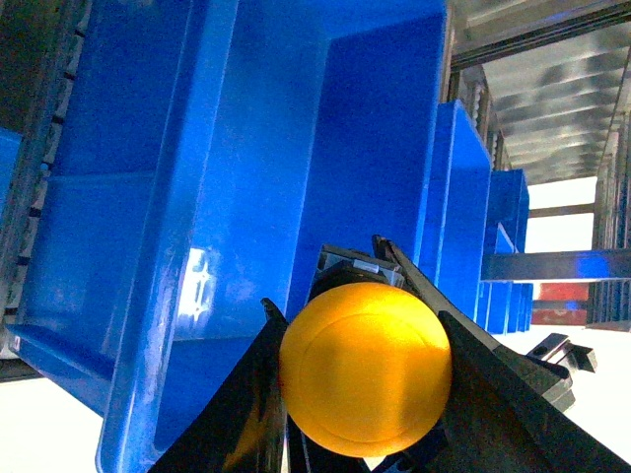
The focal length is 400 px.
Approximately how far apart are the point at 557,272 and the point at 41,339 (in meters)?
0.949

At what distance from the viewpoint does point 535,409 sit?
6.9cm

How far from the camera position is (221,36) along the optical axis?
17.5 centimetres

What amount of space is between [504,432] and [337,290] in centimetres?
4.2

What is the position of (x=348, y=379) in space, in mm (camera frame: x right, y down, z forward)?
(7, 28, 80)

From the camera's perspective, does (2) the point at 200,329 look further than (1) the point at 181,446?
Yes

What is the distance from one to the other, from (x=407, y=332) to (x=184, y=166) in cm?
12.1

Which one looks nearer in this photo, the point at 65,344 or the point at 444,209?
the point at 65,344

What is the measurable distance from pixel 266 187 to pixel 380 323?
1.282 feet

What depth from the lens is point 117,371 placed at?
0.503ft

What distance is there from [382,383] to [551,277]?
949mm

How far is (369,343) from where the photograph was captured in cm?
8.0

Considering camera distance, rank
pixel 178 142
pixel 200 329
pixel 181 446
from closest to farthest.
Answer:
1. pixel 181 446
2. pixel 178 142
3. pixel 200 329

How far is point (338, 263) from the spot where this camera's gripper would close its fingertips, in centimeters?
2.0

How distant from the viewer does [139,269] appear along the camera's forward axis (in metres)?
0.158

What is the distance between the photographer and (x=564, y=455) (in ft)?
0.200

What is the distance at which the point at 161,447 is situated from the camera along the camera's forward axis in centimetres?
16.5

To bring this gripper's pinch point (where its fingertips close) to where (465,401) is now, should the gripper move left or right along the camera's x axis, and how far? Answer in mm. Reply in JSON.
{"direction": "right", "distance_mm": 24}

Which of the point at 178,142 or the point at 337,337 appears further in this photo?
the point at 178,142

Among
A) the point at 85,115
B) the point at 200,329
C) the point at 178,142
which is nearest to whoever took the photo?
the point at 178,142

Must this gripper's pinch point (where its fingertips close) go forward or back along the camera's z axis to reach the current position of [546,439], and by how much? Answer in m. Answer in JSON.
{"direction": "back", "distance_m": 0.038}

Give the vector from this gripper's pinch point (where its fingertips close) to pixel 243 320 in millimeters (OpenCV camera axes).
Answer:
(-88, 66, 330)

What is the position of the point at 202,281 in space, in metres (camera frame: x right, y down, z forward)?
(-0.109, 0.039, 0.381)

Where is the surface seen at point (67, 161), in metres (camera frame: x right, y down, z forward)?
(-0.165, -0.054, 0.261)

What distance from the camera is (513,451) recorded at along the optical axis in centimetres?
7.0

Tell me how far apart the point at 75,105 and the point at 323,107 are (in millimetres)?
328

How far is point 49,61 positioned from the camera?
0.282 meters
